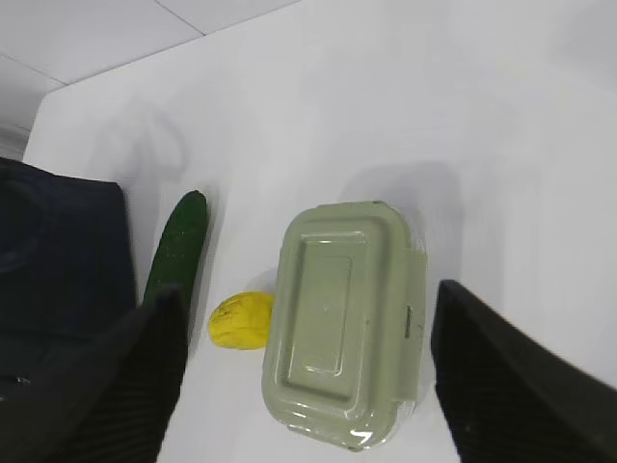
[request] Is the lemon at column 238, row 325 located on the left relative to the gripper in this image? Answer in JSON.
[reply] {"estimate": true}
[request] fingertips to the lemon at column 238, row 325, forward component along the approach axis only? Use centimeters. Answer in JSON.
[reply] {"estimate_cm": 20.2}
